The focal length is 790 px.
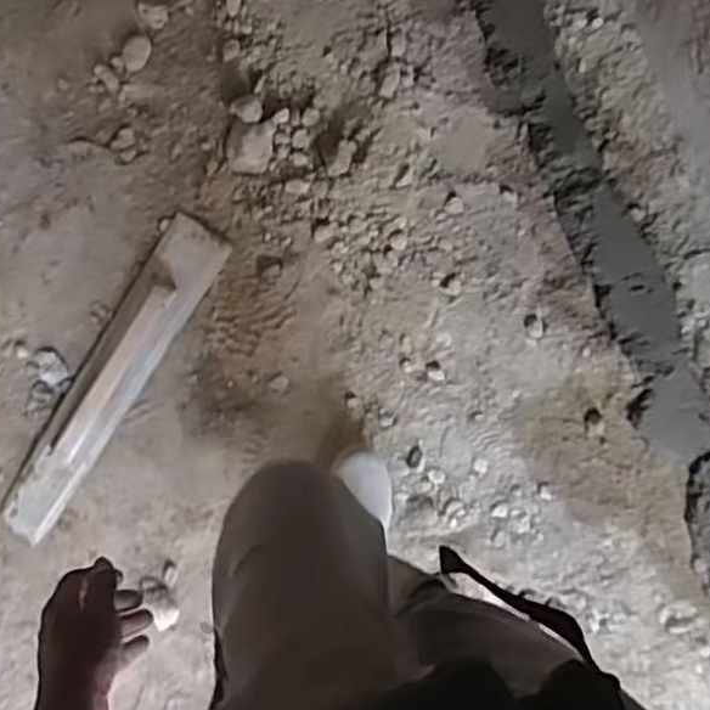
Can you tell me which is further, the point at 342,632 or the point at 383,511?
the point at 383,511

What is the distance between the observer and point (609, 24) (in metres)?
1.404

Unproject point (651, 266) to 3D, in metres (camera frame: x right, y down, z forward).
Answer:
(0.505, -0.161, 1.417)

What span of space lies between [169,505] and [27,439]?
0.873 feet

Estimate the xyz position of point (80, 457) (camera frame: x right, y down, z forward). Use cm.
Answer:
(-46.4, 16.8, 132.0)

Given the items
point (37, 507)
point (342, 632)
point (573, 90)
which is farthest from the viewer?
point (573, 90)

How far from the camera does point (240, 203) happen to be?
136.7cm

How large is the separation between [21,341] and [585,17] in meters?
1.165

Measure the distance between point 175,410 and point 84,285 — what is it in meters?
0.271

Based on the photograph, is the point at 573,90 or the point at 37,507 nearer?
the point at 37,507

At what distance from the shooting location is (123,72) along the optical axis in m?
1.367

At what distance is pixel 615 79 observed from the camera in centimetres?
142.7

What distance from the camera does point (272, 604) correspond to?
0.711m

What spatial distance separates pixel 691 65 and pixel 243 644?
45.24 inches

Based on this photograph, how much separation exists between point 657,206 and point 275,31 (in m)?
0.751

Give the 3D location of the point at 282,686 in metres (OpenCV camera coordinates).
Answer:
(-0.056, 0.235, 0.610)

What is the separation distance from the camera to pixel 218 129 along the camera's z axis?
136.3 centimetres

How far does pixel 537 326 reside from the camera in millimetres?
1416

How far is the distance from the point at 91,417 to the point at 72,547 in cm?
21.2

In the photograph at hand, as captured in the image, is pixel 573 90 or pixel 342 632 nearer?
pixel 342 632

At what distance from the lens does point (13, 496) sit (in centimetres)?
130.9

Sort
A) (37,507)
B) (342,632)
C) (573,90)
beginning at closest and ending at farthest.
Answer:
(342,632) → (37,507) → (573,90)

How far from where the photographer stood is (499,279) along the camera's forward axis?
1413mm
